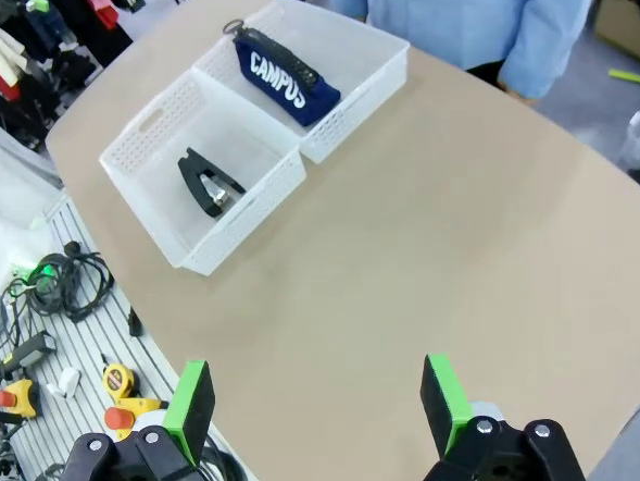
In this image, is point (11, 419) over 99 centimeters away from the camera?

no

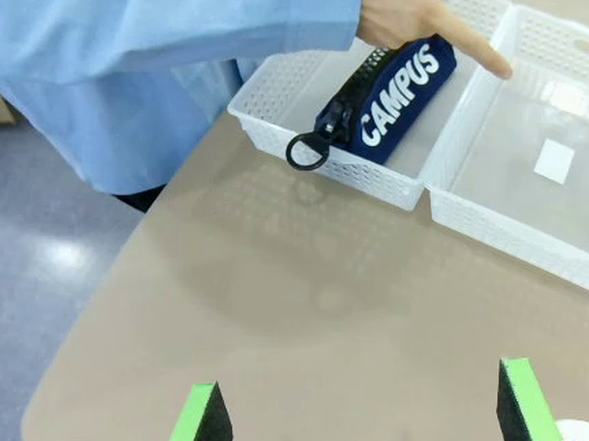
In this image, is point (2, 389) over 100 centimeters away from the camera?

yes

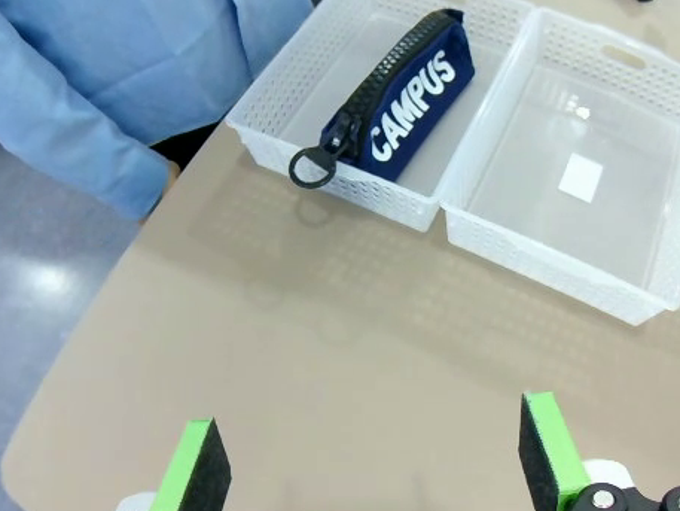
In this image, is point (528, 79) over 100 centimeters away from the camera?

no

